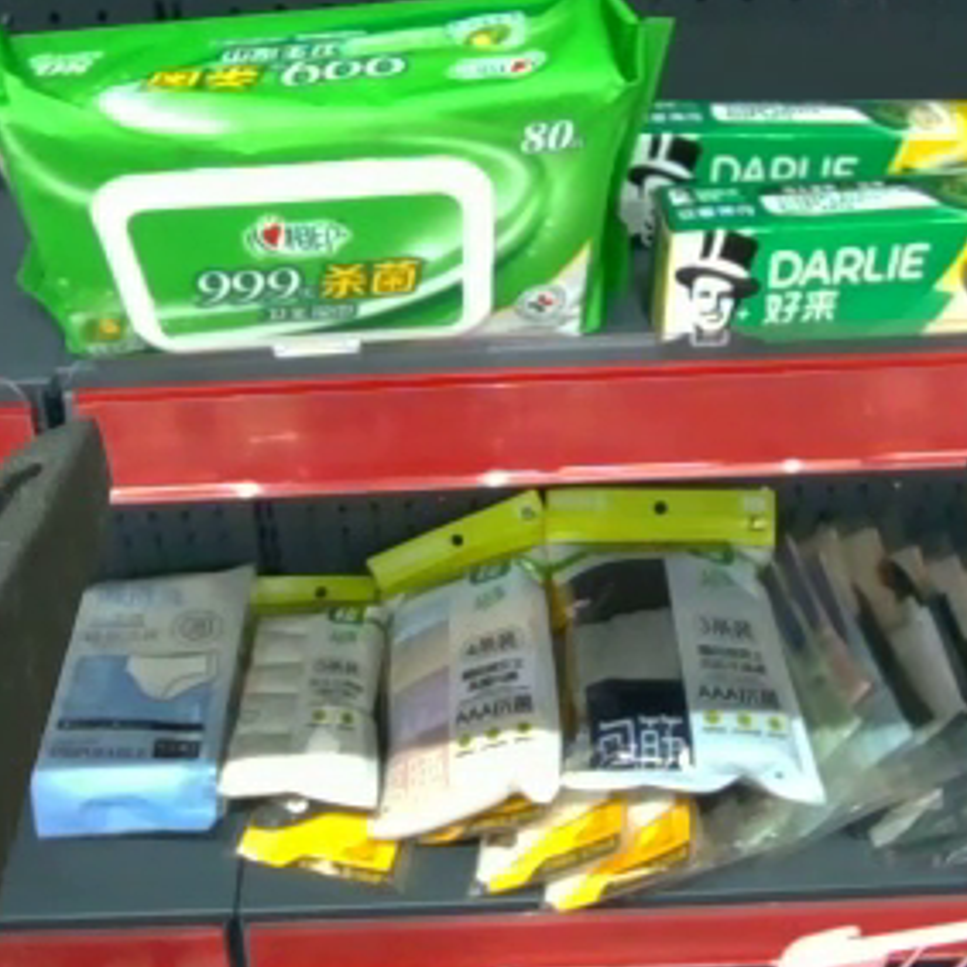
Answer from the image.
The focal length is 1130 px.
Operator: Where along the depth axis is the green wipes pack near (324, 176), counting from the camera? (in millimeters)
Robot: 320 millimeters or so.
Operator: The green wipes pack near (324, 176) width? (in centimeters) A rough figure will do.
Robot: It measures about 10 centimeters.
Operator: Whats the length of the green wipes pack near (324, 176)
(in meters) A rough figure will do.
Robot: It comes to about 0.18 meters.
